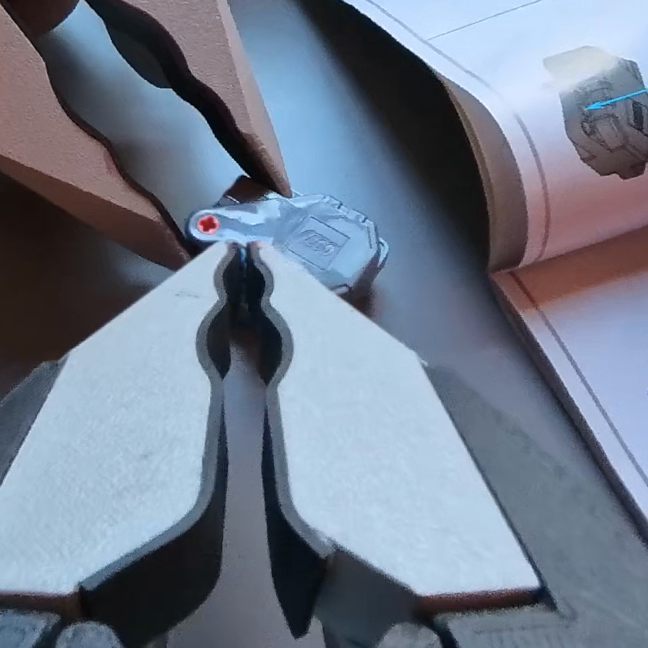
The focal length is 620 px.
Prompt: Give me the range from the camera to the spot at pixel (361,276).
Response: I'd say 16.6 cm.

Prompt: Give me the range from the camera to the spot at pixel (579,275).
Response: I'd say 19.1 cm.

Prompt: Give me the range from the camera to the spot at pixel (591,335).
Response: I'd say 18.4 cm.

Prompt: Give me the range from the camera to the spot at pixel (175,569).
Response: I'd say 6.9 cm.

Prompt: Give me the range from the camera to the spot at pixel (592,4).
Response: I'd say 19.2 cm.

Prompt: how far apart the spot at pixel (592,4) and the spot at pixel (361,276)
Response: 11.0 cm or so.

